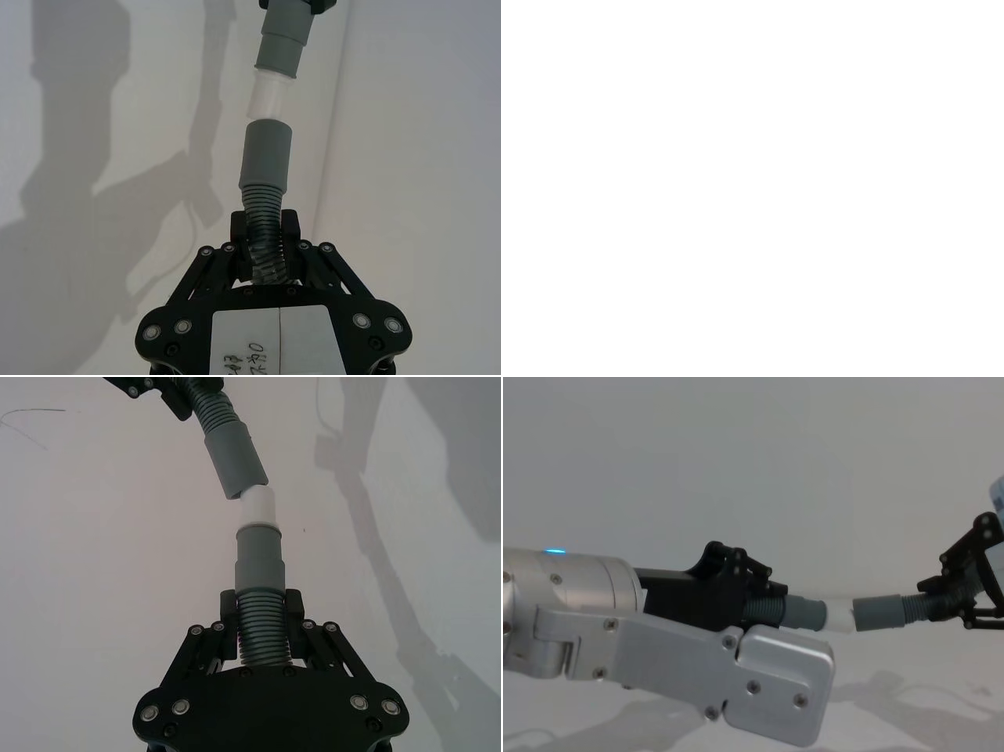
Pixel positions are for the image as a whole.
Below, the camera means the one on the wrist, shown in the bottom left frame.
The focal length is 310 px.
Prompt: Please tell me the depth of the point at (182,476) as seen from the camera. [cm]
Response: 33.8 centimetres

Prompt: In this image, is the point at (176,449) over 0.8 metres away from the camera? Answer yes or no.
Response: no

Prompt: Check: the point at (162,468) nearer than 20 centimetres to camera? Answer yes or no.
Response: no

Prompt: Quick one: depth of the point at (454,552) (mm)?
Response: 160 millimetres

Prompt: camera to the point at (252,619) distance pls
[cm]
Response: 14.6 centimetres

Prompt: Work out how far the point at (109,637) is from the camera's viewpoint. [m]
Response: 0.397 metres

